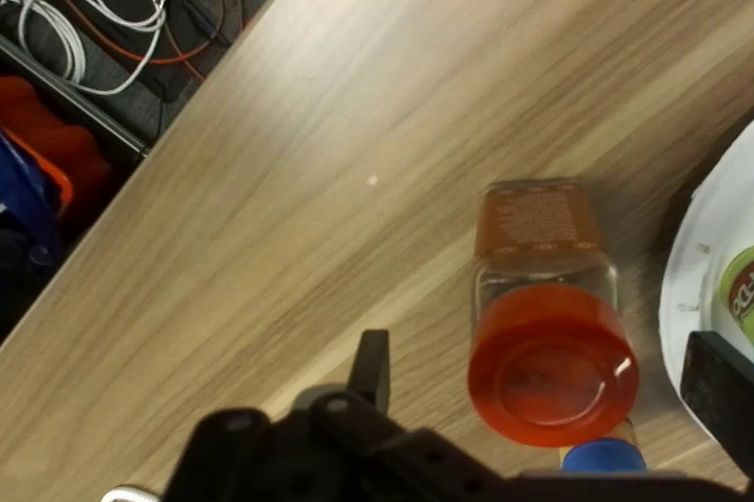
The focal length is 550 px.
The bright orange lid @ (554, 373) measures 4.1 cm across.
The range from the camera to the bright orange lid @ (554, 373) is 13.8 cm.
